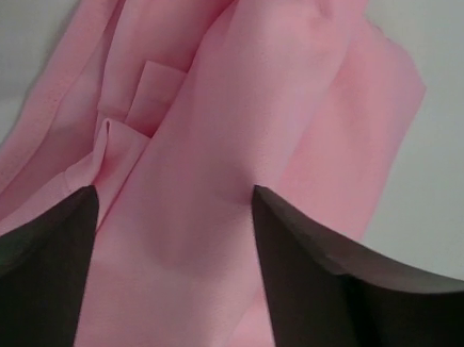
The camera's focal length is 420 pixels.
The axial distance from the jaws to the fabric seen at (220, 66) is 5 centimeters.
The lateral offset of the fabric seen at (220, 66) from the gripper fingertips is 2 centimeters to the right.
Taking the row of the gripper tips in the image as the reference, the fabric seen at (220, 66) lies above it.
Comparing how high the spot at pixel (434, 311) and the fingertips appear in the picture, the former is lower.
